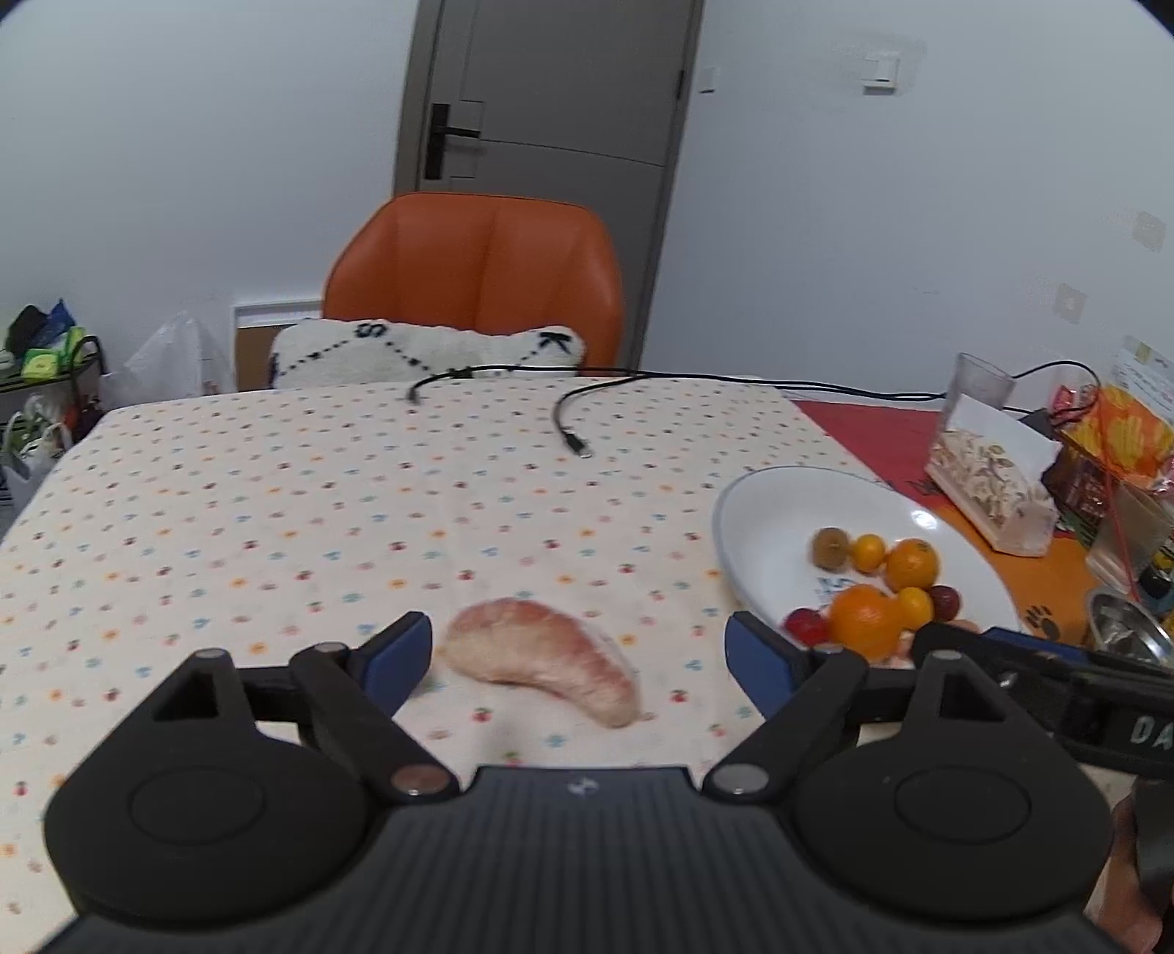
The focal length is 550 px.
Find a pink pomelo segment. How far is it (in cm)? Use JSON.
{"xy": [545, 659], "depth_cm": 22.6}
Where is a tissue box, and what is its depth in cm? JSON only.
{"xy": [987, 489], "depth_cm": 39.8}
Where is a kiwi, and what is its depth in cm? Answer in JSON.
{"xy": [830, 547], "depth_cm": 30.9}
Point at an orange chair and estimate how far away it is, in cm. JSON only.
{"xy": [478, 283], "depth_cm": 83.9}
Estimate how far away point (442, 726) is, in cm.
20.4
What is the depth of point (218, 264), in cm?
126.3
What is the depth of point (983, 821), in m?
0.04
